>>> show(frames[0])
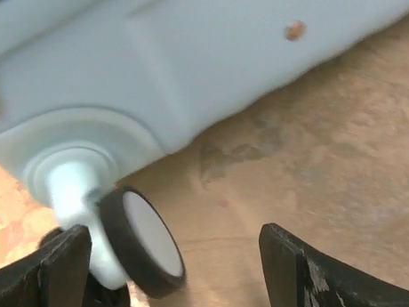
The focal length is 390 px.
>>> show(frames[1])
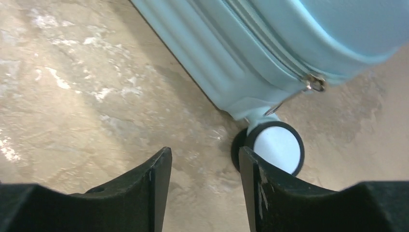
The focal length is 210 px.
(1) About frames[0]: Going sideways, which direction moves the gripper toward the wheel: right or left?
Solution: Left
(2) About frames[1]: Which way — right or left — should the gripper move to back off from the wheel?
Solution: Left
